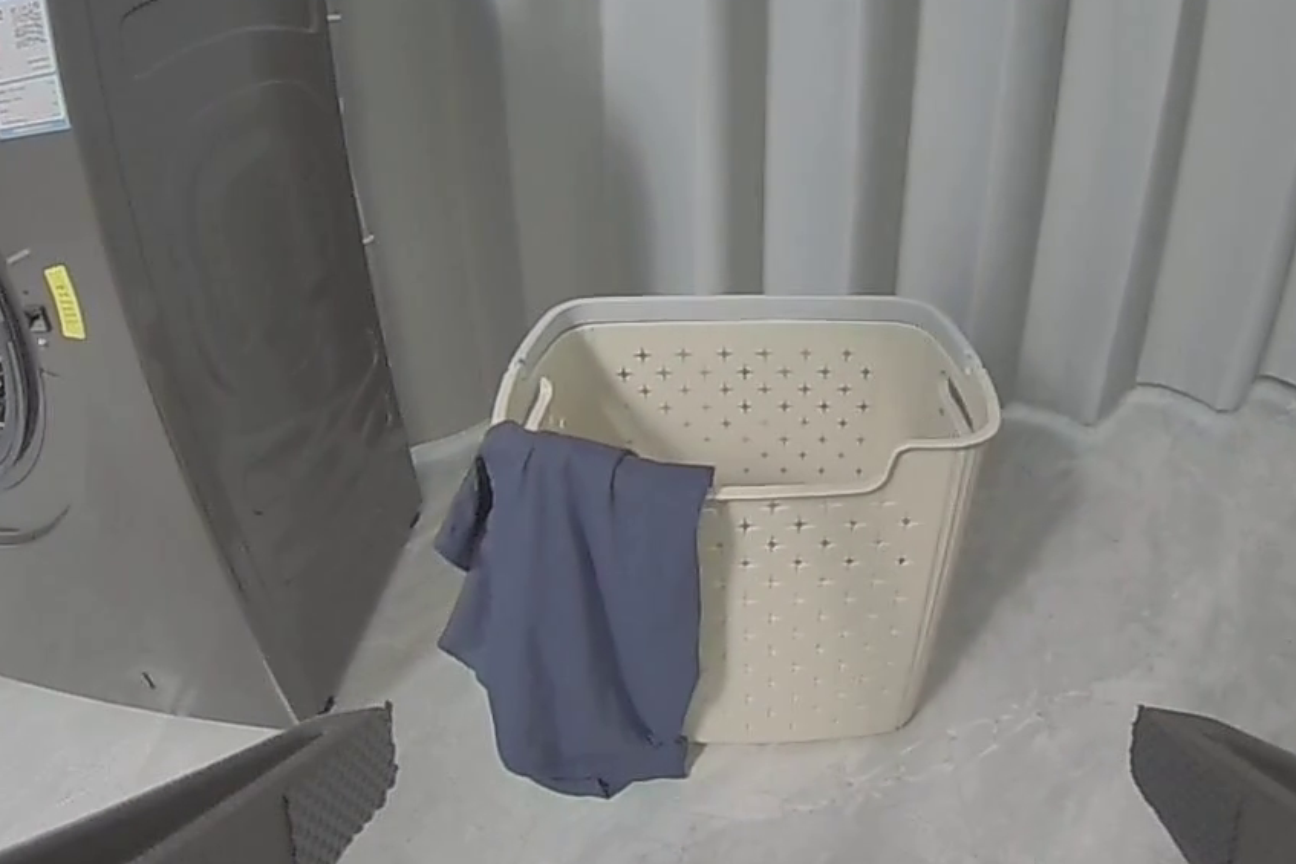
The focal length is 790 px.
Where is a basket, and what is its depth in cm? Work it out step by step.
Position in the image: (837, 421)
Endpoints: (747, 297), (747, 742)
Apparent span = 742 - 297 = 445 px
True span ≈ 42.2 cm
Distance = focal length × true span / apparent span = 790 × 42.2 / 445 = 74.9 cm
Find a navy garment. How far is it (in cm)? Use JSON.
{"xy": [573, 543], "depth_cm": 54.0}
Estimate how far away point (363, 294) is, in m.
0.848
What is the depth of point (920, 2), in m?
0.954
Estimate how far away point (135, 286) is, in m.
0.470
